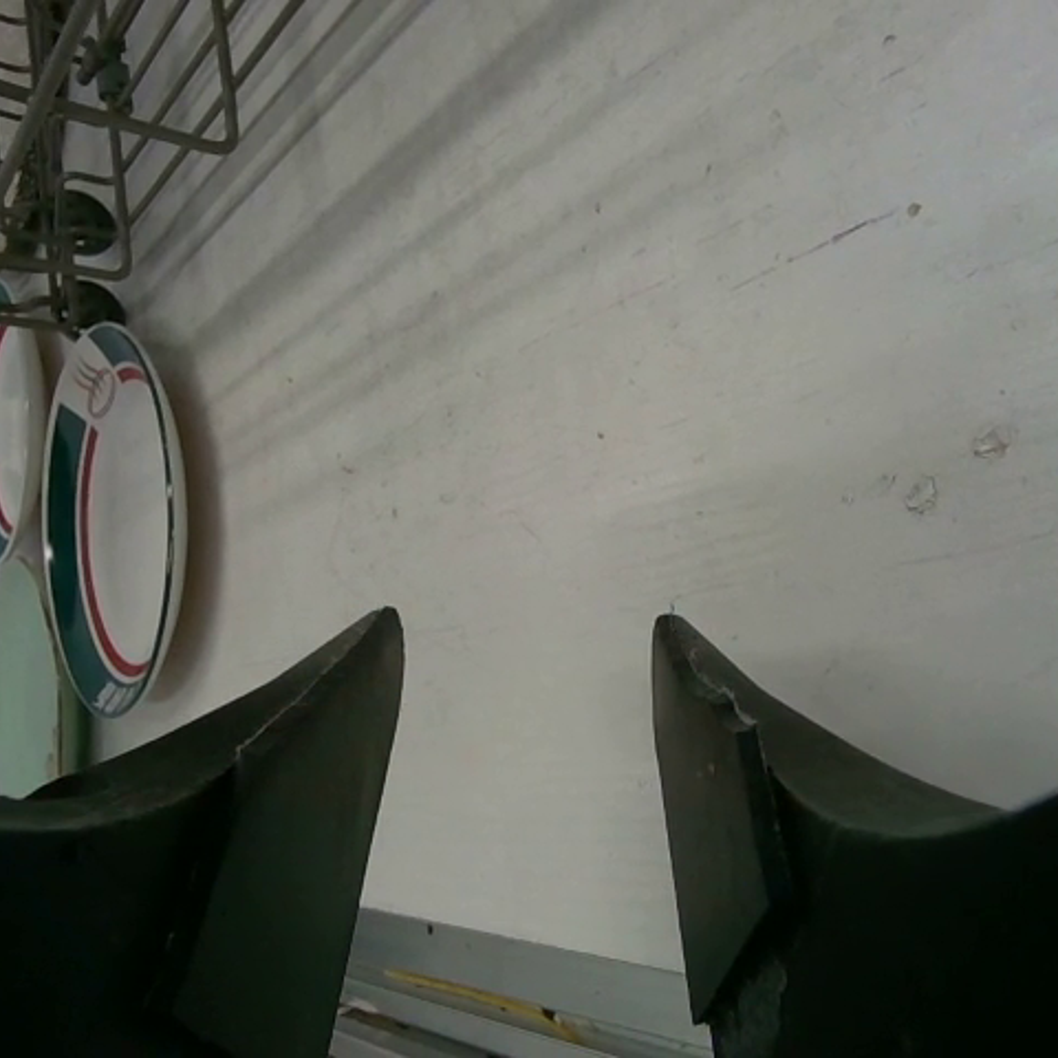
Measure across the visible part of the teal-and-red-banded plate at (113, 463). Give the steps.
True size ≈ 19.4 cm
Edges: (115, 325), (115, 715)
Apparent size = 715 - 325 = 390 px
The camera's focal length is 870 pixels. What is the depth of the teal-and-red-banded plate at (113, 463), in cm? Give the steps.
Distance = focal length × true size / apparent size = 870 × 19.4 / 390 = 43.3 cm
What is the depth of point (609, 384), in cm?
22.0
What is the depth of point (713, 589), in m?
0.199
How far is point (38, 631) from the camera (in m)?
0.568
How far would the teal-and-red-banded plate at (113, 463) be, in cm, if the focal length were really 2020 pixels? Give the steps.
Distance = focal length × true size / apparent size = 2020 × 19.4 / 390 = 100.5 cm
